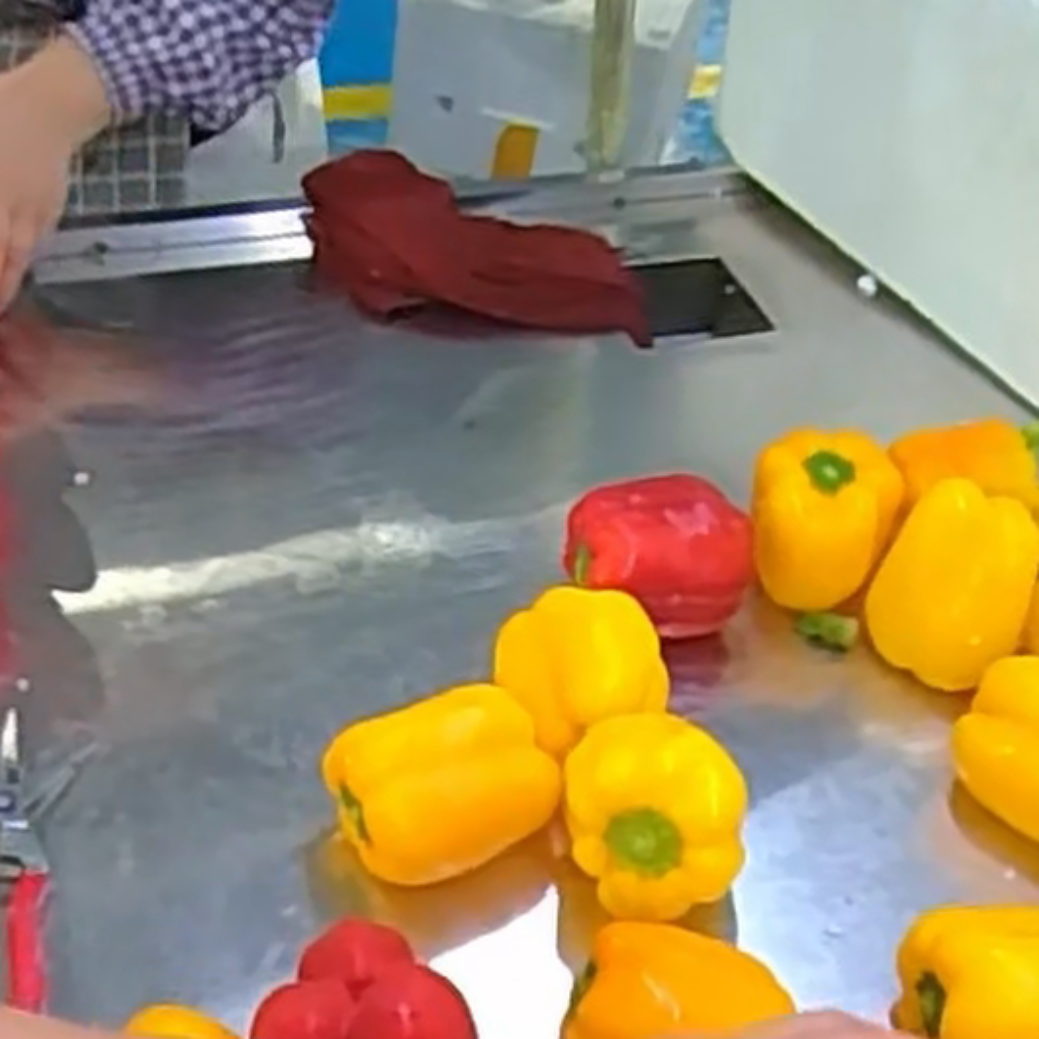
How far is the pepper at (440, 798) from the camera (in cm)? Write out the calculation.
Opposite edges: (338, 834), (555, 758)
Physical size ≈ 9.7 cm
Size in the image = √((555 - 338)² + (834 - 758)²) = 230 px
Focal length ≈ 1470 px
Distance from the camera = focal length · physical size / size in the image = 1470 · 9.7 / 230 = 62.0 cm
